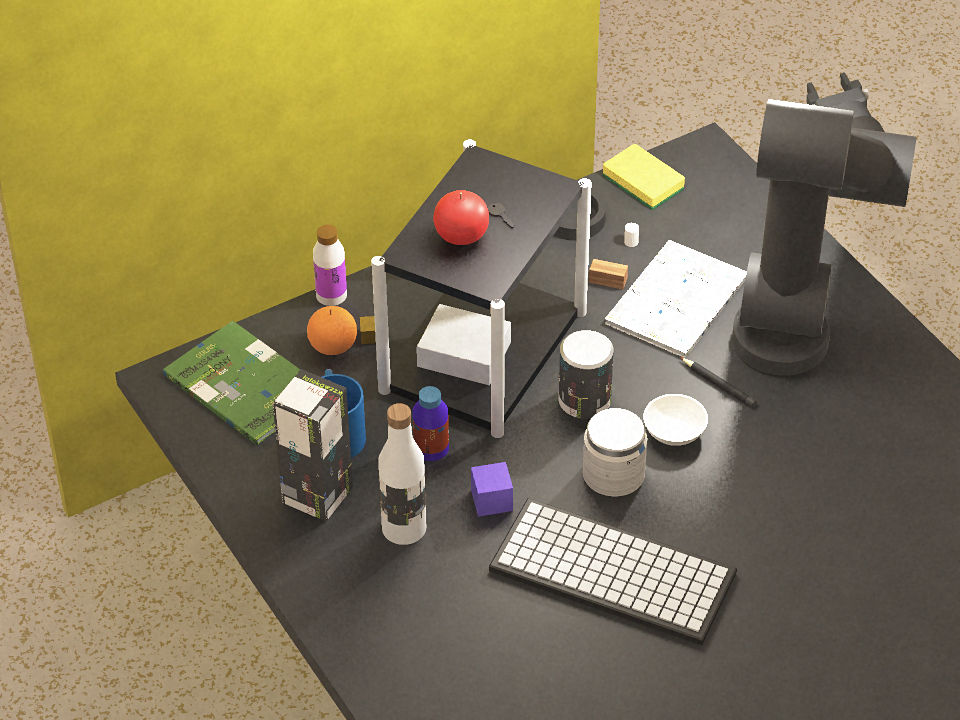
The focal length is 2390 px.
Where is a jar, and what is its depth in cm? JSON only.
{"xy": [614, 452], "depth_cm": 319.2}
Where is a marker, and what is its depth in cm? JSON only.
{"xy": [721, 383], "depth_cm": 339.0}
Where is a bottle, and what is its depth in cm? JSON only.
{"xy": [431, 424], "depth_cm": 325.1}
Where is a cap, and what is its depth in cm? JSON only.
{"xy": [631, 234], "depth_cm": 358.0}
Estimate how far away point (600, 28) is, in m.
5.03
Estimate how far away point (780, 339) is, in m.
3.40
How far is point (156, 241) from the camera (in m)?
3.81
